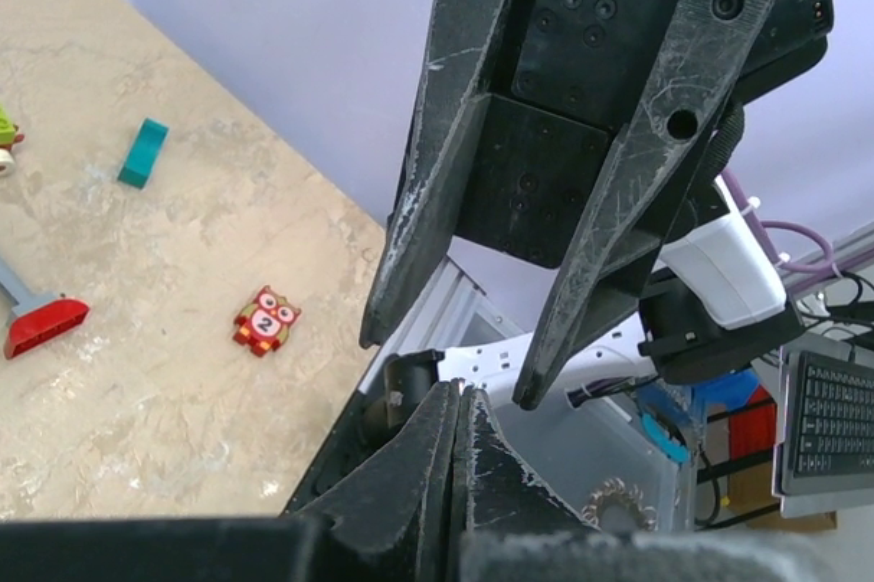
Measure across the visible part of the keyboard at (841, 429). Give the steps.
True span ≈ 13.1 cm
Endpoints: (835, 475), (852, 363)
Span in the image = sqrt((852 - 835)^2 + (475 - 363)^2) = 113 px
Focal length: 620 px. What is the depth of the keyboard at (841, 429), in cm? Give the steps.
Depth = focal length * true span / span in the image = 620 * 13.1 / 113 = 71.9 cm
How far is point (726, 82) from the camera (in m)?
0.152
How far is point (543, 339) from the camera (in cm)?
14.5
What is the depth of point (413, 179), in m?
0.153
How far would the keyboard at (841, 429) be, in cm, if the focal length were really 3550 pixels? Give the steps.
Depth = focal length * true span / span in the image = 3550 * 13.1 / 113 = 411.5 cm
